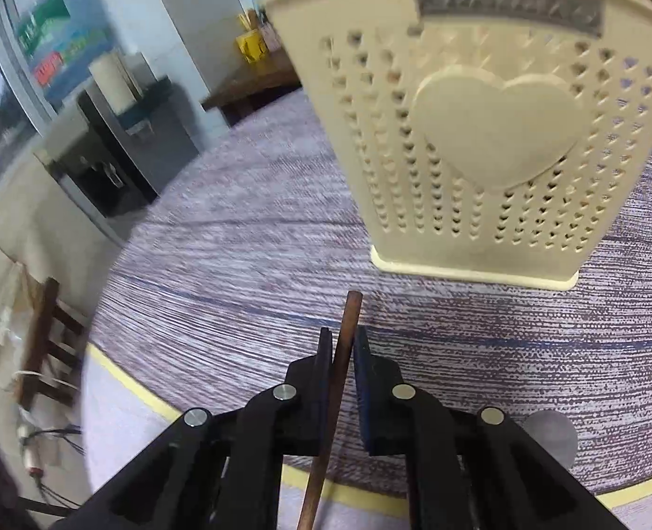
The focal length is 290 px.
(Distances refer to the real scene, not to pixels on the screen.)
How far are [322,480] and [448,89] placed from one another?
0.149 metres

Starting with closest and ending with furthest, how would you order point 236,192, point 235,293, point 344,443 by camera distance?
1. point 344,443
2. point 235,293
3. point 236,192

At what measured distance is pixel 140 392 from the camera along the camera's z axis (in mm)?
176

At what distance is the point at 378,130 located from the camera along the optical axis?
9.1cm

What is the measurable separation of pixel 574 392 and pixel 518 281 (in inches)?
2.78

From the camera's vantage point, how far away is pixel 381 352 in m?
0.144

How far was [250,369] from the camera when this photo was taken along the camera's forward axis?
16.2 cm

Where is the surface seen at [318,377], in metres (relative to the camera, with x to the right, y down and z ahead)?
(-0.003, 0.037, 0.090)

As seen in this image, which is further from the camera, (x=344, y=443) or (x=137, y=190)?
(x=137, y=190)

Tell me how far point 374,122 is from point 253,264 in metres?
0.146

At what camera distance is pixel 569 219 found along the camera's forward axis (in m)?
0.088

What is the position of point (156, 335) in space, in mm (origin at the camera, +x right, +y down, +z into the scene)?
(-138, 57, 201)

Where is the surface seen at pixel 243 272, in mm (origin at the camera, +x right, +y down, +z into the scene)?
(-60, 6, 206)

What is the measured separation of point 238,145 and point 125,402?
0.316 metres

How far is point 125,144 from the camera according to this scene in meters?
0.582

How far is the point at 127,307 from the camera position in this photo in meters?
0.235

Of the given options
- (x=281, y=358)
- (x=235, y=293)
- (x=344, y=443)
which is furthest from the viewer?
(x=235, y=293)

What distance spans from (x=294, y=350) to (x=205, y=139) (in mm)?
898

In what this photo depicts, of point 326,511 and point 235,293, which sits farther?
point 235,293

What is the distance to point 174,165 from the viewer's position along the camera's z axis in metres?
0.771

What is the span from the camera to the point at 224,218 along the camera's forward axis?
9.98 inches

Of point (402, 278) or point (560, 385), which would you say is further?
point (402, 278)

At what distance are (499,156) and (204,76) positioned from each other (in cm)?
85.3
